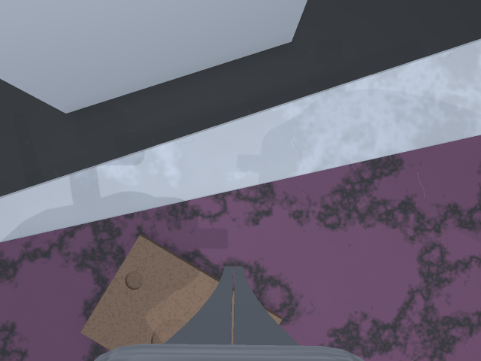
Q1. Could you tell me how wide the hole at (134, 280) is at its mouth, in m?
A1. 0.015 metres

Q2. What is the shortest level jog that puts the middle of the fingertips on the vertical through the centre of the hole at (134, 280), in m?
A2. 0.086 metres

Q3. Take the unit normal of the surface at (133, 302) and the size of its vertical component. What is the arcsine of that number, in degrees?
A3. 90 deg

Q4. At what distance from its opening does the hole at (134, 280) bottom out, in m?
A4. 0.004 metres

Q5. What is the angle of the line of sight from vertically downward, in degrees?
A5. 4 deg

